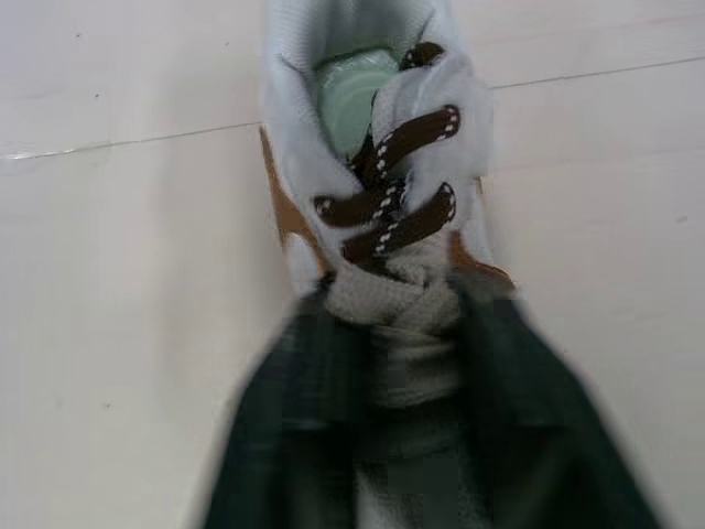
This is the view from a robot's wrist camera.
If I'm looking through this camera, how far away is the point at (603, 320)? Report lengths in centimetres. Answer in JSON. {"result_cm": 12.0}
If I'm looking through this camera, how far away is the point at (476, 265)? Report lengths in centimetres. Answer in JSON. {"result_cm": 8.9}
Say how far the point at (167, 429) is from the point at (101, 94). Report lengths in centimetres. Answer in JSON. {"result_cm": 13.2}
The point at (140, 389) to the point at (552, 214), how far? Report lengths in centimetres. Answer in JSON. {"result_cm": 13.4}
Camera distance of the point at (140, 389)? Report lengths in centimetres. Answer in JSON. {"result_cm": 12.5}
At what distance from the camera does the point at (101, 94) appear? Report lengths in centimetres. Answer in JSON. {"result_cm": 17.1}
